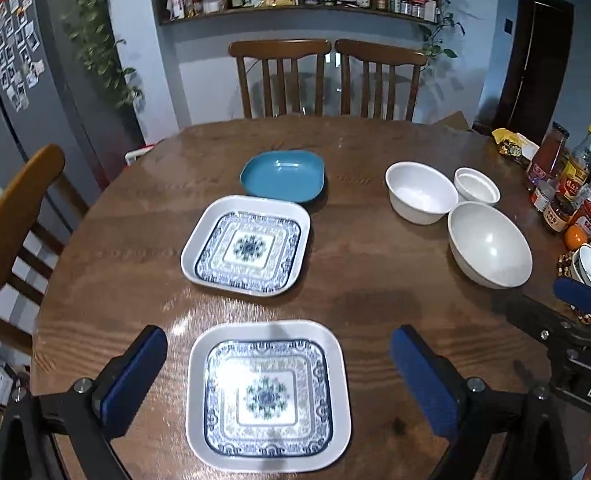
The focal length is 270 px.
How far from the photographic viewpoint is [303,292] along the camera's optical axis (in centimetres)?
30.4

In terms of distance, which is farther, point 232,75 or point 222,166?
point 232,75

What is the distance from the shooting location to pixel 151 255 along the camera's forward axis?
33.9cm

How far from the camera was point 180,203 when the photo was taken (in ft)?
1.34

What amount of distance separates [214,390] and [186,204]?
29.2 cm

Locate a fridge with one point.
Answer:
(17, 73)

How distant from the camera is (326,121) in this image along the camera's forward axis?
59.6cm

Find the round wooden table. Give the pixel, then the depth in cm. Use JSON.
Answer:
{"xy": [369, 280], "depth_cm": 31.3}

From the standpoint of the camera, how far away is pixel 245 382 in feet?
0.76

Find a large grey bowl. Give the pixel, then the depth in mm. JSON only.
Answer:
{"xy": [490, 244], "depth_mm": 324}

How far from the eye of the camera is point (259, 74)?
1139mm

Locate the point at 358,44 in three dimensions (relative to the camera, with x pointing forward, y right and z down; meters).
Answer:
(0.928, 0.284, -0.855)

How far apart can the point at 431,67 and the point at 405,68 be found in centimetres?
16.9

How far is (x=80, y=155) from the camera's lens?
826mm

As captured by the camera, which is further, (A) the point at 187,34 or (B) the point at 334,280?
(A) the point at 187,34

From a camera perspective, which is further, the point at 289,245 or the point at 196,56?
the point at 196,56

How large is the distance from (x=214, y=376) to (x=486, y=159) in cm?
70.9

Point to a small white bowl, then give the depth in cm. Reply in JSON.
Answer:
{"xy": [477, 185], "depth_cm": 37.3}

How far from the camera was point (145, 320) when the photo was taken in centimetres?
27.5

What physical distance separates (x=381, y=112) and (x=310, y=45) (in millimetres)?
475

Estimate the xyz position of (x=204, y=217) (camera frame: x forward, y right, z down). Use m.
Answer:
(0.355, -0.124, -0.032)

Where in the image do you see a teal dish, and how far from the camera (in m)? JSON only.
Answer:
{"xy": [284, 175], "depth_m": 0.436}
